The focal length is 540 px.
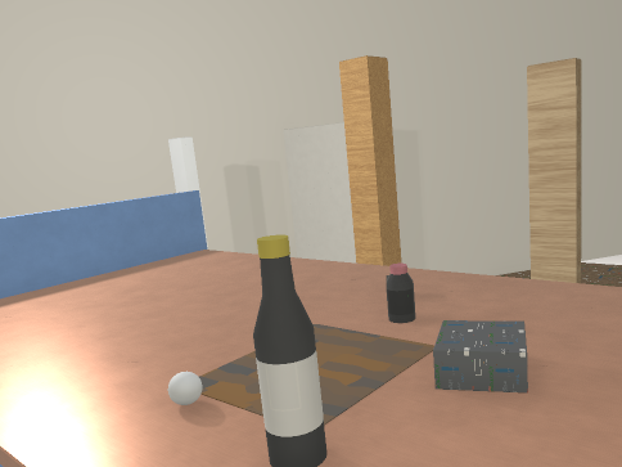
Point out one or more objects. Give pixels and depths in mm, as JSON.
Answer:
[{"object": "ball", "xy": [185, 387], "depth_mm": 689}, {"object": "box", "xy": [481, 357], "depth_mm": 641}, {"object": "bottle", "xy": [287, 366], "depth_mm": 509}]

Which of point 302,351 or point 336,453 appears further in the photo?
point 336,453

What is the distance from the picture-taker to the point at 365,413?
62.8 centimetres

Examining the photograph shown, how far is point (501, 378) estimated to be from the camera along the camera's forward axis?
637 mm

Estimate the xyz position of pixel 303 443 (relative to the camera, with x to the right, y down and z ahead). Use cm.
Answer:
(-0.7, 20.5, 52.3)

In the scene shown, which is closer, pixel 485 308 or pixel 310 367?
pixel 310 367

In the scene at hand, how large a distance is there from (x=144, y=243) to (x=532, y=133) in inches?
53.84

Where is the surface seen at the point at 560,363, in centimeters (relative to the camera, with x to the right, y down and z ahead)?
(33.5, 17.4, 70.0)

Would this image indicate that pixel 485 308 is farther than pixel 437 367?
Yes

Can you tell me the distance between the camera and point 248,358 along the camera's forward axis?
843 mm

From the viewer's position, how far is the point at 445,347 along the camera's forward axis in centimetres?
66.2

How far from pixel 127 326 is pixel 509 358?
0.757m

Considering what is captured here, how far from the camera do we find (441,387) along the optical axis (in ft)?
2.182

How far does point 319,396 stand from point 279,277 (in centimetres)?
13.0

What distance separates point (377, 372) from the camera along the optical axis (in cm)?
73.6

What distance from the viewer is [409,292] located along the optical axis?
3.032 feet

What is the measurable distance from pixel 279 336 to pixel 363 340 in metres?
0.384

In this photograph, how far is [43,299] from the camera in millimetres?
1407
